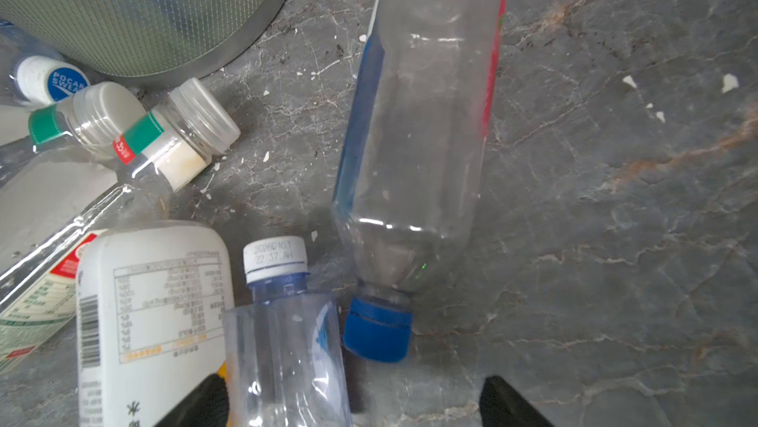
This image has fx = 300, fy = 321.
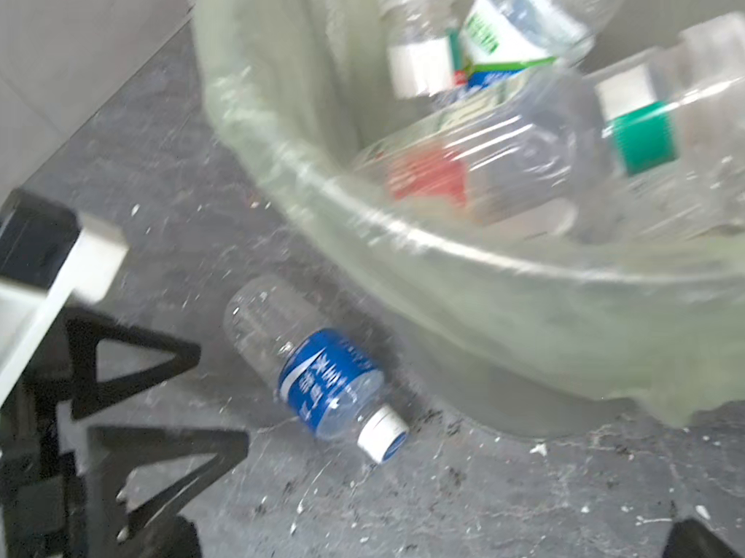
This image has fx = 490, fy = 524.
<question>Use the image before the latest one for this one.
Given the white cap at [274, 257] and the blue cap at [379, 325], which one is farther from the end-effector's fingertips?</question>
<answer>white cap</answer>
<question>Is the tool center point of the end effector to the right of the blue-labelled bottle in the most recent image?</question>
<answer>yes</answer>
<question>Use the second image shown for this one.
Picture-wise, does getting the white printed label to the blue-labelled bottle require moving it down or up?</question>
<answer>down</answer>
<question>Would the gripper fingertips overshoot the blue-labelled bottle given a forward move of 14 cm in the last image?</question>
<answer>no</answer>
